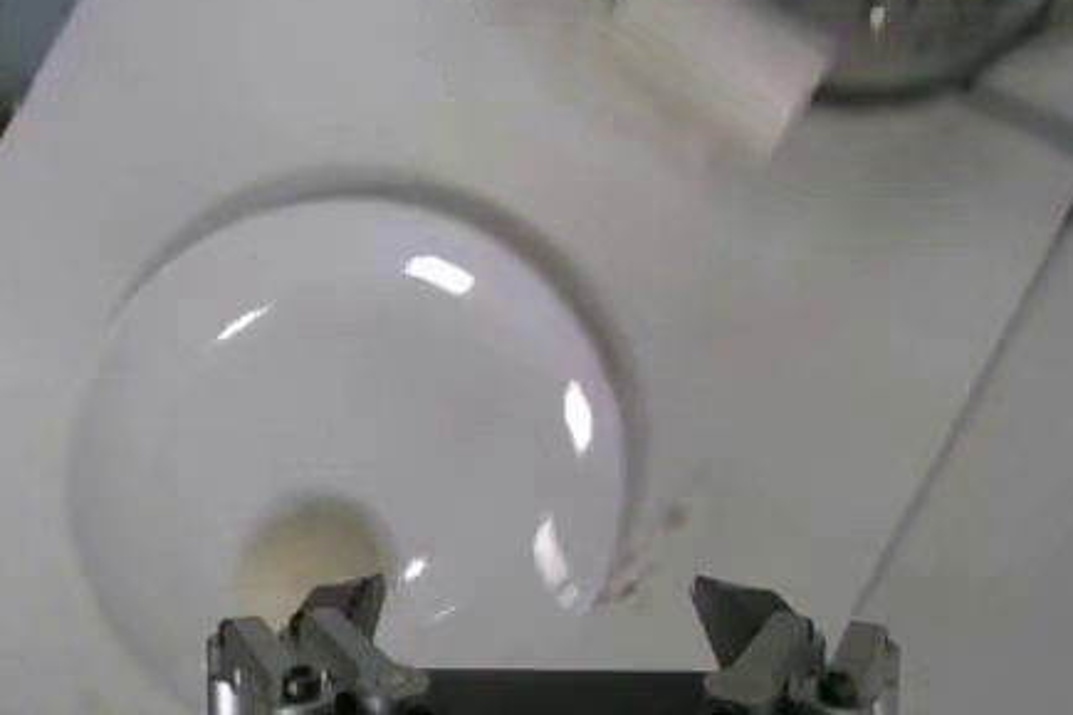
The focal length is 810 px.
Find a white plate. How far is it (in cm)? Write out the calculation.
Pixel: (354, 419)
Edge pixels: (69, 486), (615, 395)
Size in the image = √((615 − 69)² + (486 − 395)²) = 554 px
Physical size ≈ 31.6 cm
Depth = focal length × physical size ÷ size in the image = 810 × 31.6 ÷ 554 = 46.2 cm
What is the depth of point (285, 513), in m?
0.479
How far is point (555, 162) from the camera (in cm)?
48.8
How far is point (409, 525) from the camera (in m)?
0.493
